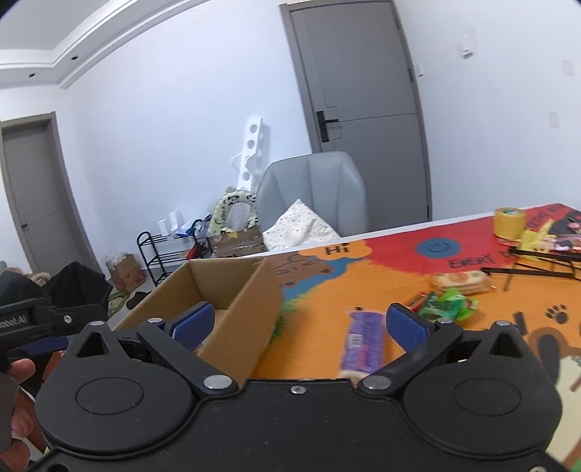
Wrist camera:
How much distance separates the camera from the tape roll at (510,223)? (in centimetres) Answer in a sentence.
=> The tape roll at (510,223) sits 43.7 cm from the camera.
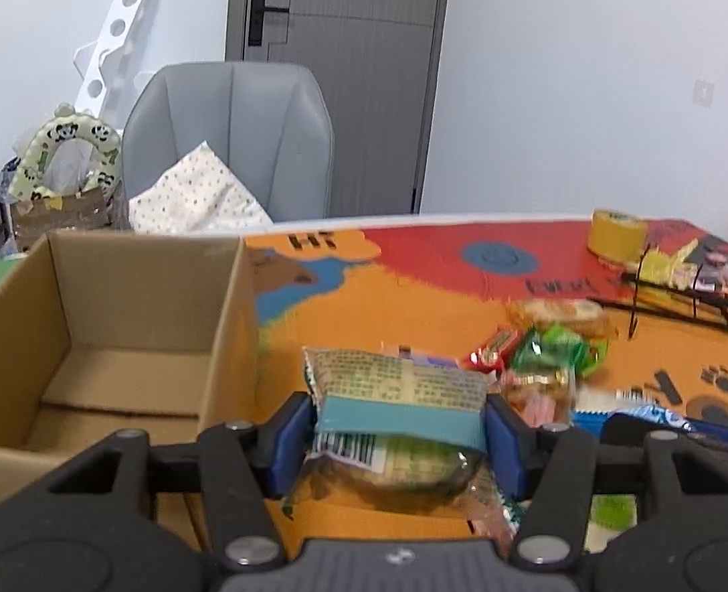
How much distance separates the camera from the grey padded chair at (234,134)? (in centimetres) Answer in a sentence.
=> The grey padded chair at (234,134) sits 106.7 cm from the camera.
